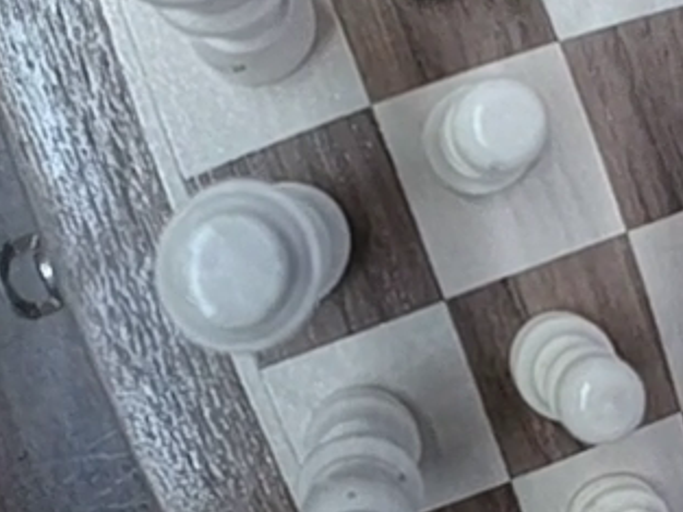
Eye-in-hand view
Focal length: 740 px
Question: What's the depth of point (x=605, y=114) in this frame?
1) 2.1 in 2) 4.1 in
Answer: 2

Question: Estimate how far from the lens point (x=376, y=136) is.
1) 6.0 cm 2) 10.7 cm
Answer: 2

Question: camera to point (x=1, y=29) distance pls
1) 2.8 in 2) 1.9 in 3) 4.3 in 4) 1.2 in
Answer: 3

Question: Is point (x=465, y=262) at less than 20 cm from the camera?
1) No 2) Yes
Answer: 2

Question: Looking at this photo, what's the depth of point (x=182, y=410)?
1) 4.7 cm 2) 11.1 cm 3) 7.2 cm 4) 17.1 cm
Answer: 2

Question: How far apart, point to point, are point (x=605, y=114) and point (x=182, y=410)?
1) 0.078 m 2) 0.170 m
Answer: 1

